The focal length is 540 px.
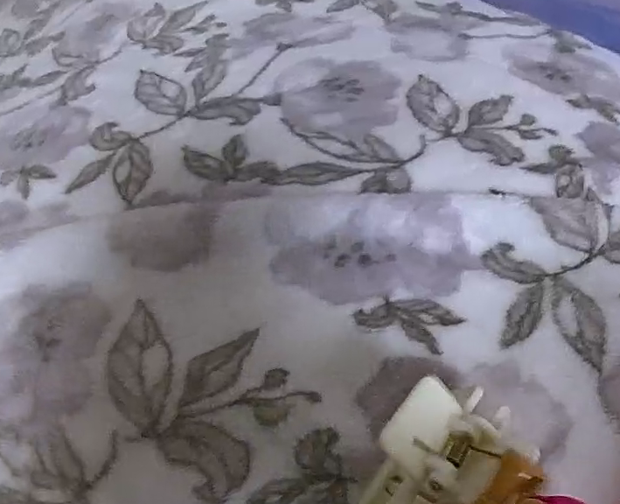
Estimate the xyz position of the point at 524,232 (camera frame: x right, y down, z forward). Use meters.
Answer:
(0.083, -0.010, 0.201)

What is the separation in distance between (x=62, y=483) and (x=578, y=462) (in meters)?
0.175

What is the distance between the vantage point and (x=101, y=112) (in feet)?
0.911

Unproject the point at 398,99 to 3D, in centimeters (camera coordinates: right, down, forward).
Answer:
(4.0, -7.9, 26.6)

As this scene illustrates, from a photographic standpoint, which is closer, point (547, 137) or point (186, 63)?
point (547, 137)

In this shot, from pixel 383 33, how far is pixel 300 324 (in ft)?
0.673

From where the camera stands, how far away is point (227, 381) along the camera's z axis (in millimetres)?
175

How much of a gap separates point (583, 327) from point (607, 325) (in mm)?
10

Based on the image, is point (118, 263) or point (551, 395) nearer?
point (551, 395)

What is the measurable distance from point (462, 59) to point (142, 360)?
0.232 m

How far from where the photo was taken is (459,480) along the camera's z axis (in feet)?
0.354

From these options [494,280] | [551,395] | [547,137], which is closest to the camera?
[551,395]

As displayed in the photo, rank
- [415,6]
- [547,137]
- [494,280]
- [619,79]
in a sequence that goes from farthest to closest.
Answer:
[415,6], [619,79], [547,137], [494,280]

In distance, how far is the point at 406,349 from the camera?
178 mm

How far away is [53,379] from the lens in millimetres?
180

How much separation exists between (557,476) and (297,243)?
0.125 m

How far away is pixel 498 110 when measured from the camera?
0.261 metres

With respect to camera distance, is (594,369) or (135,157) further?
(135,157)

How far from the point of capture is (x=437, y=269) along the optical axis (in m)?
0.198

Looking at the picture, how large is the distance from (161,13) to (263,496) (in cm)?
32.7

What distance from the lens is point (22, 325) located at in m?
0.195

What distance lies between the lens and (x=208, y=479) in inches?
6.12

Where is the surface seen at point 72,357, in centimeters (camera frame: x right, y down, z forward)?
(-9.0, 3.2, 18.5)
